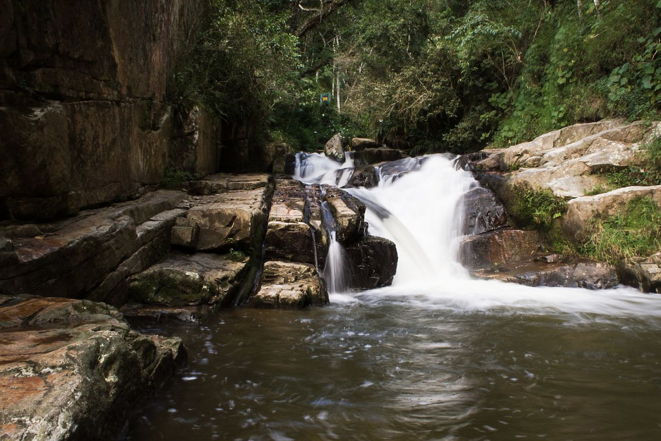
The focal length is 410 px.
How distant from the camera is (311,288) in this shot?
6051mm

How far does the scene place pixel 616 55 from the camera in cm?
965

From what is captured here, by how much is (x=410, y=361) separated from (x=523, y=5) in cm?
1366

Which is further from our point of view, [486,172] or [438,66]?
[438,66]

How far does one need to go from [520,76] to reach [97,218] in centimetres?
1274

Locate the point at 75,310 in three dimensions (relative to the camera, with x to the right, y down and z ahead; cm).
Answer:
(-198, 69, 321)

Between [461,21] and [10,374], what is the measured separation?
16.3m

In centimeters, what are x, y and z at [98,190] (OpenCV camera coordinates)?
(-312, -40, 558)

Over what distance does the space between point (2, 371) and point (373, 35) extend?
1583 centimetres

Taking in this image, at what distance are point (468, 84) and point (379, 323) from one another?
1182 centimetres

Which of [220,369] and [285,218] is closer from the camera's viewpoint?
[220,369]

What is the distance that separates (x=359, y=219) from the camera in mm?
7371

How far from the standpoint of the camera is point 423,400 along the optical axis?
3256 millimetres

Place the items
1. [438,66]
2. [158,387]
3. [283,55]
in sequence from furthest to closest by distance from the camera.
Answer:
[438,66] → [283,55] → [158,387]

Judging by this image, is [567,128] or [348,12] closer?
[567,128]

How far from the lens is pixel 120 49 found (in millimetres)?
6008

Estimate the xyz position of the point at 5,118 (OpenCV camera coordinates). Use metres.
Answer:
(-3.11, -0.97, 3.96)

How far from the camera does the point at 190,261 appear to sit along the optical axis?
5957mm

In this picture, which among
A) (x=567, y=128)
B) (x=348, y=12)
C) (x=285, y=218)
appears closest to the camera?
(x=285, y=218)

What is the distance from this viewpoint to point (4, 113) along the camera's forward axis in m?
3.96

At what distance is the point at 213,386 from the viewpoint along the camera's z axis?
3396mm

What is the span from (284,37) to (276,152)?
3.57 metres

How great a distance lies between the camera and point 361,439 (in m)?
2.71
